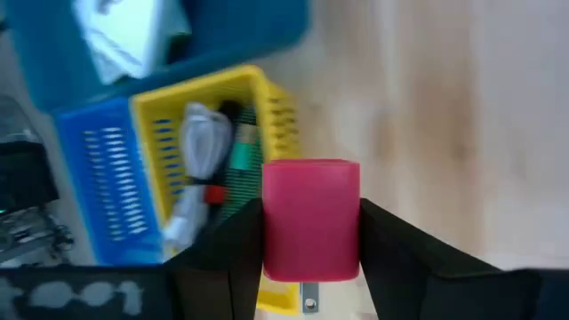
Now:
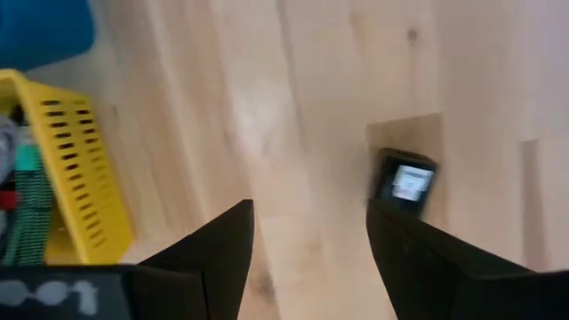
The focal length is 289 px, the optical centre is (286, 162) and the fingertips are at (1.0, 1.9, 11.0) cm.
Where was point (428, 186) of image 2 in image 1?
out of view
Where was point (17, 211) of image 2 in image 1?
[221, 208]
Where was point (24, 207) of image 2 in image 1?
[229, 205]
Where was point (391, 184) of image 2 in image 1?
out of view
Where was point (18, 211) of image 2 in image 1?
[222, 208]
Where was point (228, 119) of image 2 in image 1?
[467, 129]
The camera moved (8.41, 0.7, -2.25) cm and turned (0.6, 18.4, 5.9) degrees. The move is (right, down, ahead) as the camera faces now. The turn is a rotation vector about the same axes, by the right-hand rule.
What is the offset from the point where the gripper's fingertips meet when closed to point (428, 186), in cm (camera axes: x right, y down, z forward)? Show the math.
Match in image 1: out of view, so can't triangulate
Estimated depth ≈ 16.3 cm
Right of the camera = (x - centre x) · depth / focal length = (428 - 286) · 16.3 / 289 = 8.0 cm
Down from the camera = (y - centre y) · depth / focal length = (186 - 162) · 16.3 / 289 = 1.4 cm
Offset = (right, down, depth) - fingertips = (8.0, 1.4, 16.3) - (1.0, 1.9, 11.0) = (7.0, -0.5, 5.3) cm
Is that point where the fingertips would close? no
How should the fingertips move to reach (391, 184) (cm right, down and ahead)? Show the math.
Match in image 1: out of view, so can't triangulate
Estimated depth ≈ 16.6 cm
Right of the camera = (x - centre x) · depth / focal length = (391 - 286) · 16.6 / 289 = 6.0 cm
Down from the camera = (y - centre y) · depth / focal length = (184 - 162) · 16.6 / 289 = 1.3 cm
Offset = (right, down, depth) - fingertips = (6.0, 1.3, 16.6) - (1.0, 1.9, 11.0) = (5.0, -0.6, 5.6) cm
Is that point where the fingertips would close? no
